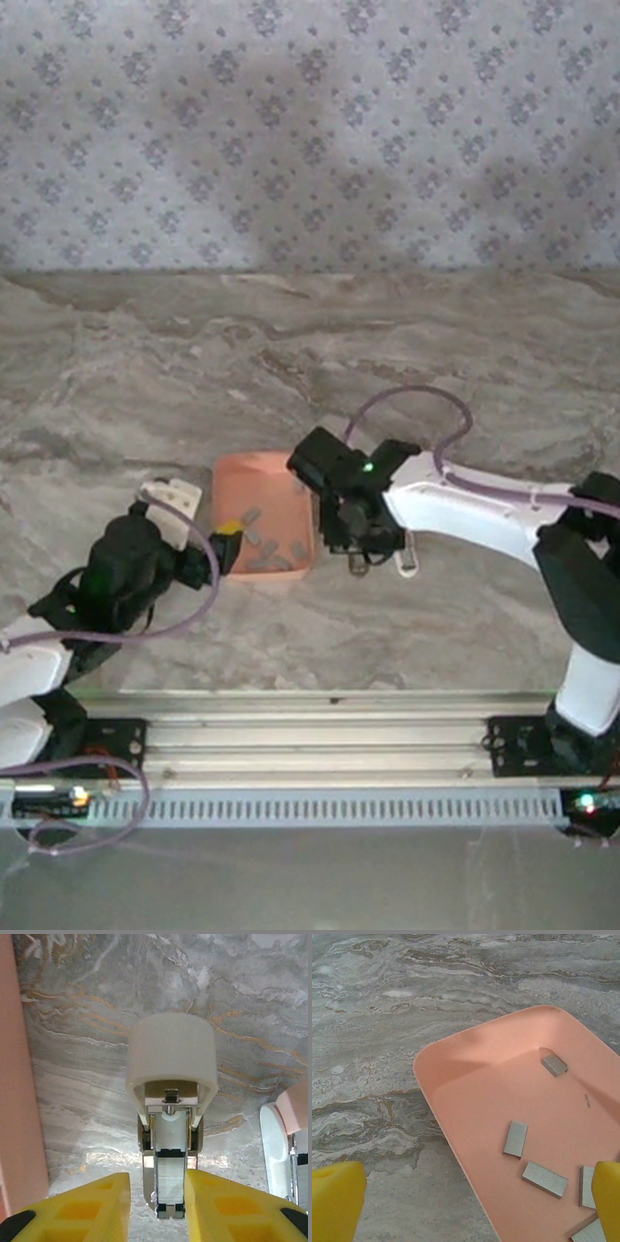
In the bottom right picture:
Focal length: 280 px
[request] Could you estimate how far the orange tray at pixel [458, 1052] is from the camera?
[reply] 21.5 cm
[request] Would the tool's pointing direction hit within 4.1 cm of the orange tray at pixel [458, 1052]? (yes/no)
[reply] Yes
